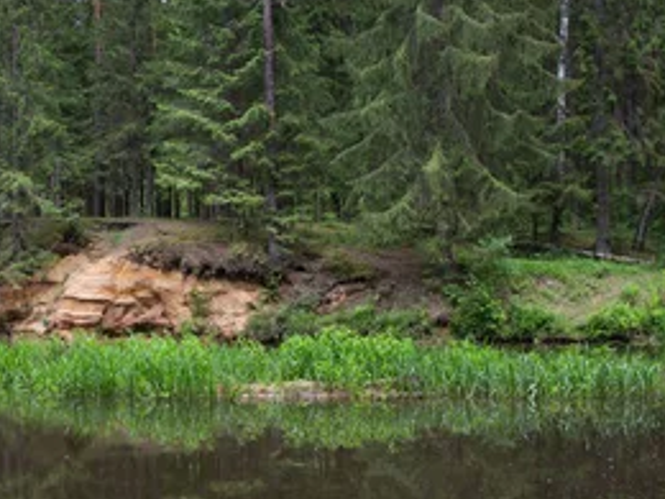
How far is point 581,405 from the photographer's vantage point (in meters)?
15.9

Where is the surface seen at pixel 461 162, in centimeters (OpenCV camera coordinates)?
(313, -213, 2346)

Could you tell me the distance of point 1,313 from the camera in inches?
1034

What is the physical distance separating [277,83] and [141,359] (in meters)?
10.2

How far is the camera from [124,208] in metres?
38.0

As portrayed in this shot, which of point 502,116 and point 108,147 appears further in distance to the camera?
point 108,147

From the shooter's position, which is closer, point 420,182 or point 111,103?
point 420,182

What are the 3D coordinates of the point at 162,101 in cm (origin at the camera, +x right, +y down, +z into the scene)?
(-481, -417, 2576)

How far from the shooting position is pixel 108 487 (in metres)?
10.5

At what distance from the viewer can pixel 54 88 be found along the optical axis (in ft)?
90.6

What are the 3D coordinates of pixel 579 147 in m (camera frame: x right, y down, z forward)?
(7.06, -2.93, 27.89)

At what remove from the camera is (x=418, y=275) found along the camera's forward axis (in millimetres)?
25408

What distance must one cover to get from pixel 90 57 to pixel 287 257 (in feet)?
35.9

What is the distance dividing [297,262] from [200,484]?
15128 millimetres

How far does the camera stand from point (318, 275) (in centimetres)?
2527

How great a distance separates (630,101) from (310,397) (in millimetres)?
16291

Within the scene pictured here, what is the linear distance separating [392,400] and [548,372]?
9.12 ft

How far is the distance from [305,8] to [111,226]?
29.3ft

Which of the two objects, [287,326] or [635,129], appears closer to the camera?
[287,326]

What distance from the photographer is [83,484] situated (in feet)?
34.7

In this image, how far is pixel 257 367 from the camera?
1790 centimetres
